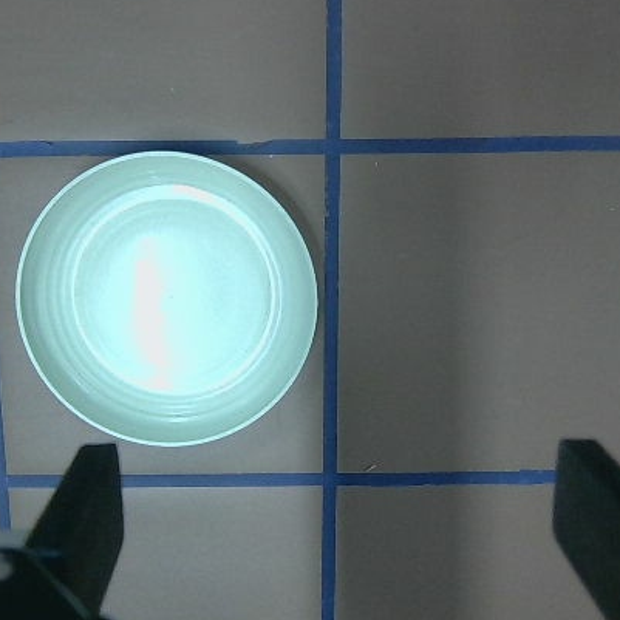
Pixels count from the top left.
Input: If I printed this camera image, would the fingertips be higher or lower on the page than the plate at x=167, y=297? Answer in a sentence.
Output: In the camera image, the fingertips appear lower than the plate at x=167, y=297.
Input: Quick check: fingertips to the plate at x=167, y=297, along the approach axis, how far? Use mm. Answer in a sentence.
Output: The forward offset of the plate at x=167, y=297 from the gripper's fingertips along the gripper's pointing direction is 333 mm.
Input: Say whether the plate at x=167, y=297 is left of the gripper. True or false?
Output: True
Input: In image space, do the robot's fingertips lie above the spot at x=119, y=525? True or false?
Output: True.
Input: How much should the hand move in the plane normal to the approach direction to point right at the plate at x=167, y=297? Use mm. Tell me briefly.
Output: Shift 99 mm to the left and 41 mm down.
